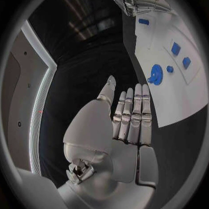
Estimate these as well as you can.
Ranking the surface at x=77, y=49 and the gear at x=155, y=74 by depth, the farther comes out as the surface at x=77, y=49.
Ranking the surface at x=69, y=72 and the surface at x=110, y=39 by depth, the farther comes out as the surface at x=69, y=72.
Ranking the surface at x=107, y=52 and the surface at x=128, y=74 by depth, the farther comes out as the surface at x=107, y=52.
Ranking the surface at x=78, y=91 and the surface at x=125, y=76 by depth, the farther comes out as the surface at x=78, y=91.
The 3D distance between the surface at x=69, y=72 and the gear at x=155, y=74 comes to 125.4 centimetres.
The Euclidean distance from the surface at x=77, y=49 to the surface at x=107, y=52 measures 70.1 centimetres.
